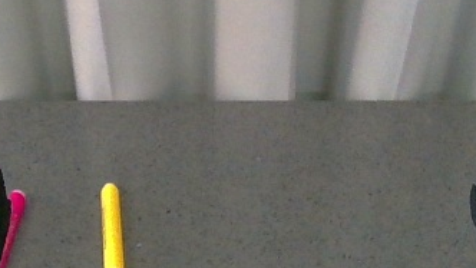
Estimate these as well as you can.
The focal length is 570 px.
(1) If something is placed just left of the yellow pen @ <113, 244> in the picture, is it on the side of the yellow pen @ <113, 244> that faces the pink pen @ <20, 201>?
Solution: yes
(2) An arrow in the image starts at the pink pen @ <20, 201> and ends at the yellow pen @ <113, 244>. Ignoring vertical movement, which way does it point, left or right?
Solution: right
